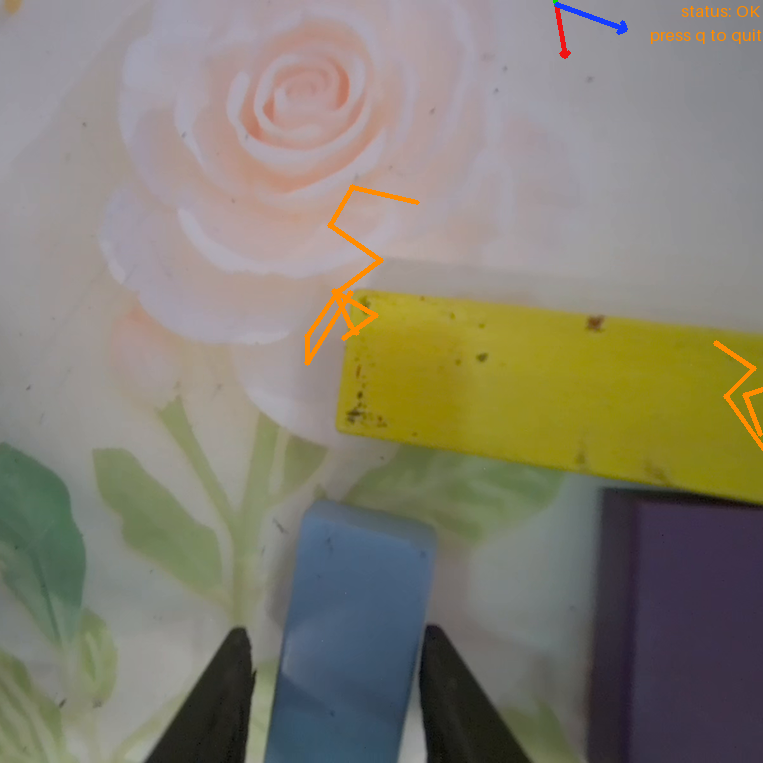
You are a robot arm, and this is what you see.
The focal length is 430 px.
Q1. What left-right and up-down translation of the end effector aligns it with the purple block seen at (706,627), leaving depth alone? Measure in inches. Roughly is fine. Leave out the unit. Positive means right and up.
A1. [3, 1]

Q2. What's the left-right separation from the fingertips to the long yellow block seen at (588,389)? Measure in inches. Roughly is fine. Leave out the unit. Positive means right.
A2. 2

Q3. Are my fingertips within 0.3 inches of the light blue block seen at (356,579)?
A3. No.

